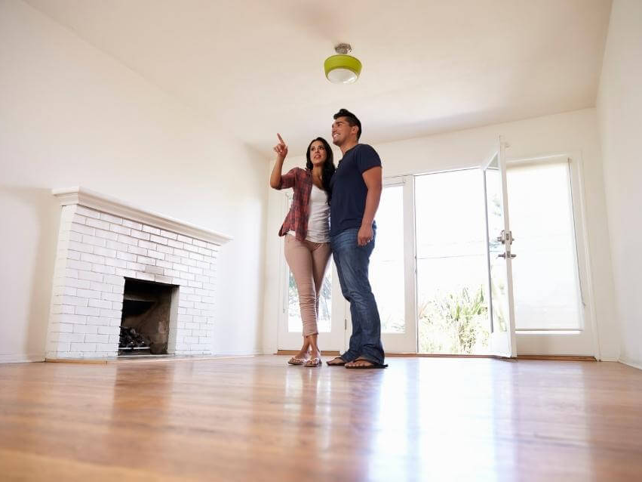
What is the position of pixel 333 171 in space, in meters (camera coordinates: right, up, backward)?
(0.07, 0.40, -2.67)

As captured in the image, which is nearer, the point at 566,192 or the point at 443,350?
the point at 566,192

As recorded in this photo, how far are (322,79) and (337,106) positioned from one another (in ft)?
1.76

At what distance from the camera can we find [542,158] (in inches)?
183

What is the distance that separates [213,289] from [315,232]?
8.00ft

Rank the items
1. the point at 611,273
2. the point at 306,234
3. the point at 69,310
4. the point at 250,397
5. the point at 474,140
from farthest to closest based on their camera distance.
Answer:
the point at 474,140 > the point at 611,273 > the point at 69,310 > the point at 306,234 > the point at 250,397

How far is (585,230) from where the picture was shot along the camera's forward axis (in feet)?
14.3

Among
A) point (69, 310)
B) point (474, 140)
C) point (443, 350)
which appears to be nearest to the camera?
point (69, 310)

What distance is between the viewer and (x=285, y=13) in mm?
3252

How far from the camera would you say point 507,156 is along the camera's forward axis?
473 cm

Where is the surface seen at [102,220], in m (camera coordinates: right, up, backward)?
(-1.58, 0.15, -3.41)

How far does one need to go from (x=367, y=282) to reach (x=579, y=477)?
1.86 metres

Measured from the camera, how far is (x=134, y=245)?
3680mm

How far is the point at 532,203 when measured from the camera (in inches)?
182

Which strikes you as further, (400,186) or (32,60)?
(400,186)

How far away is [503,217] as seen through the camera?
4117 millimetres

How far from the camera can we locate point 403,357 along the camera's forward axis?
4452mm

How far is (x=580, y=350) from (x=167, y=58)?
4.43 m

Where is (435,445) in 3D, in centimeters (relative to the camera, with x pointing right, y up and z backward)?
(14, -25, -58)

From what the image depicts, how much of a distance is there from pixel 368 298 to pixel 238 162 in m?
3.49

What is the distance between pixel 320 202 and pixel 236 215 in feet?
9.27

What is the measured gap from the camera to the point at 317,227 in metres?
2.54
